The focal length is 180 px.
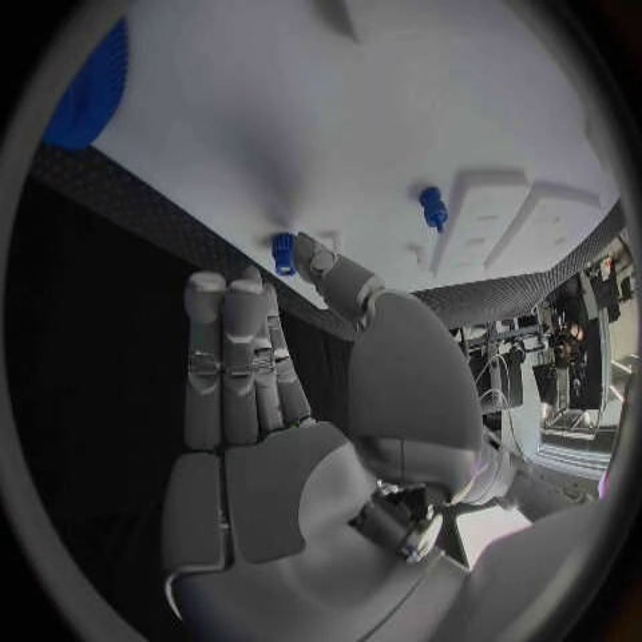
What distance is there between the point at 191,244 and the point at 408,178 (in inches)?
6.66

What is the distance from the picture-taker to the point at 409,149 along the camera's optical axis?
6.3 cm

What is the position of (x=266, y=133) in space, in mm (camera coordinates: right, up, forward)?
(-21, 64, 60)

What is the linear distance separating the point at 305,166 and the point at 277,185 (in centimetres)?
1.8

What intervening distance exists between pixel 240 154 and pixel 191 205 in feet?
0.154

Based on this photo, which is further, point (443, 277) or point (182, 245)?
point (443, 277)

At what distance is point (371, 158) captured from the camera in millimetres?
72

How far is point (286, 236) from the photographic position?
121mm

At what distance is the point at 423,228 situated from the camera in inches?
4.45

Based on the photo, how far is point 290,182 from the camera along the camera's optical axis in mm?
86

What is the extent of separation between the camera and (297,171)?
0.080m

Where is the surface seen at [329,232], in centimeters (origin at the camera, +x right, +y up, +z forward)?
(1.0, 5.1, 12.4)

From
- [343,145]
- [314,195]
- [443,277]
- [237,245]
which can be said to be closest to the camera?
[343,145]

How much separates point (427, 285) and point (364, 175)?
0.174 meters

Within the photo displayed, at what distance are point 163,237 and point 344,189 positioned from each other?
0.490 ft

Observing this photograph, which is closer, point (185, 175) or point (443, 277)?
point (185, 175)

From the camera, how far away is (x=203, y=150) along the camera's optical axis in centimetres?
6.1

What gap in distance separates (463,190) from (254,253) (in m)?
0.153

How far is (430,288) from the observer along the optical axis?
0.214m

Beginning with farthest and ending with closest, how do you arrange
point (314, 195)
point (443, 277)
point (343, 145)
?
point (443, 277) → point (314, 195) → point (343, 145)

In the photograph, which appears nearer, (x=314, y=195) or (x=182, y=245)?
(x=314, y=195)

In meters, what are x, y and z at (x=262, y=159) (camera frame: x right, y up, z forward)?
(-0.025, 0.062, 0.072)

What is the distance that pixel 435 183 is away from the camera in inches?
3.06
